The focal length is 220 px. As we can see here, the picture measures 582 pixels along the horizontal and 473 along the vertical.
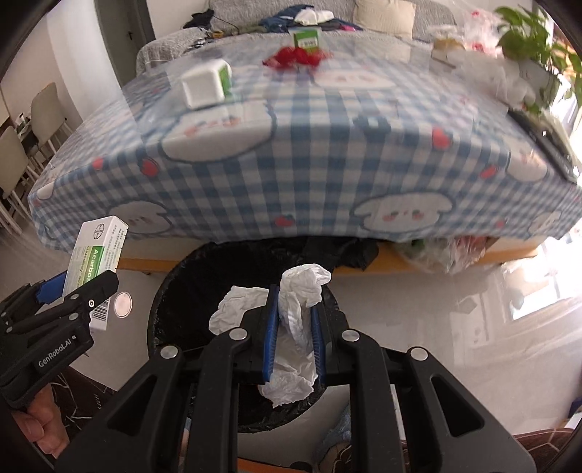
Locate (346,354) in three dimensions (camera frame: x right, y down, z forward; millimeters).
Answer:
(18, 42, 71)

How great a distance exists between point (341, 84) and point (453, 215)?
0.20 m

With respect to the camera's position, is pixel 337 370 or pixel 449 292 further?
pixel 449 292

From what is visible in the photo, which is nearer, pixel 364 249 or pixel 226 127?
pixel 226 127

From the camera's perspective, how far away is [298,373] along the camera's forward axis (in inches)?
4.08

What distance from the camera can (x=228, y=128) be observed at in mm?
155

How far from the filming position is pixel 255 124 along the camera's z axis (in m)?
0.15

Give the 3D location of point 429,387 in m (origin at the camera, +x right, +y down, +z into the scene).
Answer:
(0.040, 0.046, 0.047)

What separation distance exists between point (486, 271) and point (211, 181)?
0.81 metres

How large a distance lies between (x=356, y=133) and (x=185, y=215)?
20.1 centimetres

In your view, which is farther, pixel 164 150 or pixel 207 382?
pixel 164 150

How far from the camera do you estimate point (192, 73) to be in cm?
15.0

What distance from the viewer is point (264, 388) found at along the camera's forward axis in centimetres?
9.9

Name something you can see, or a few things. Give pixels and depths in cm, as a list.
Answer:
- red wrapper [295,56]: 21.8 cm
- white-and-green carton [206,86]: 16.0 cm
- black-lined trash bin [175,291]: 31.6 cm
- checked counter [309,146]: 16.4 cm
- crumpled white tissue [298,309]: 10.5 cm

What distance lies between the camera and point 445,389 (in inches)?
1.84

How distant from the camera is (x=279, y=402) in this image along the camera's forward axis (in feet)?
0.33

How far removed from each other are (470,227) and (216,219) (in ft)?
1.11

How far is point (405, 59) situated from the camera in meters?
0.30
